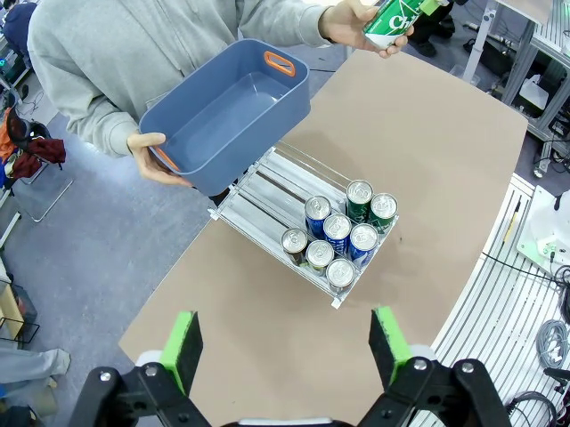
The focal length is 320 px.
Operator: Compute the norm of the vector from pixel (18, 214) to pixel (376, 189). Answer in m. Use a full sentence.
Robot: Pixel (376, 189) lies at a distance from pixel (18, 214) of about 2.81 meters.
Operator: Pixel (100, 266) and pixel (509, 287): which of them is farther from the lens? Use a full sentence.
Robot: Out of pixel (100, 266) and pixel (509, 287), the one further from the camera is pixel (100, 266).
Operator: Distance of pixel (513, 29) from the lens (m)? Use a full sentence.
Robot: By my estimate, pixel (513, 29) is 2.01 meters from the camera.
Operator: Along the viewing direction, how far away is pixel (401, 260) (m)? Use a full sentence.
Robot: The image puts pixel (401, 260) at a depth of 0.68 meters.
